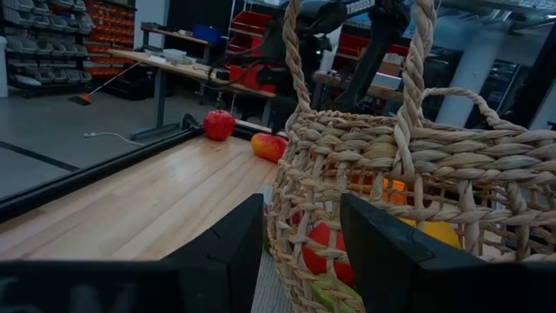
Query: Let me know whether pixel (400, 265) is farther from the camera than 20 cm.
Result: nope
